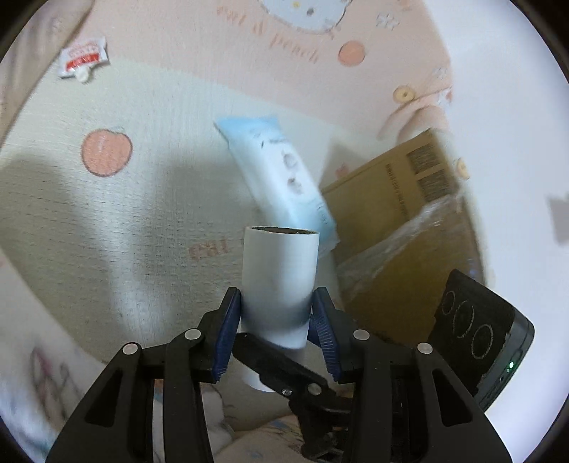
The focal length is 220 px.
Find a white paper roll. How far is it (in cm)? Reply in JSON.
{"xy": [279, 258], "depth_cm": 10.3}
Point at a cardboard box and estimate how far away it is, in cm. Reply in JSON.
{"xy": [402, 217], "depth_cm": 22.3}
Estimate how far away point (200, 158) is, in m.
0.217
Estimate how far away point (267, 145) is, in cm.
22.8
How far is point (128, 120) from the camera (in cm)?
16.7
